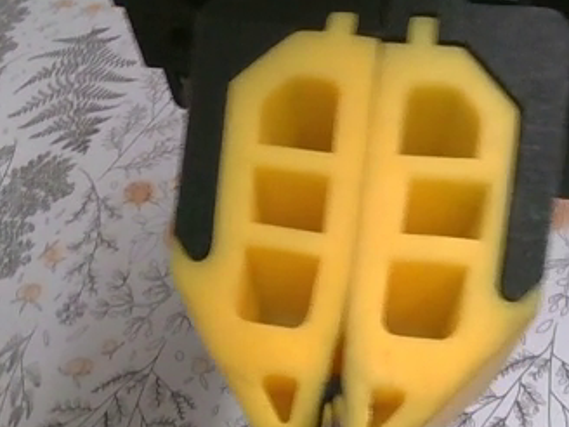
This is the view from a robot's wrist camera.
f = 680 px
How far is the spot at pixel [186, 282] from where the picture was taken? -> ~9.2cm
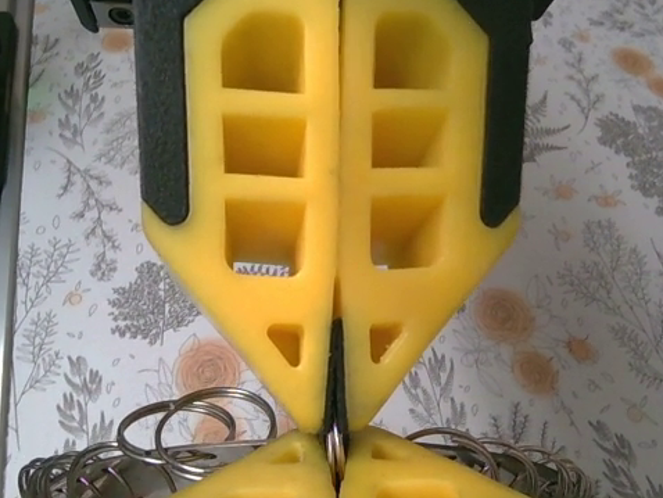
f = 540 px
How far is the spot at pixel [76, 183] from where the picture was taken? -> ~39.2cm
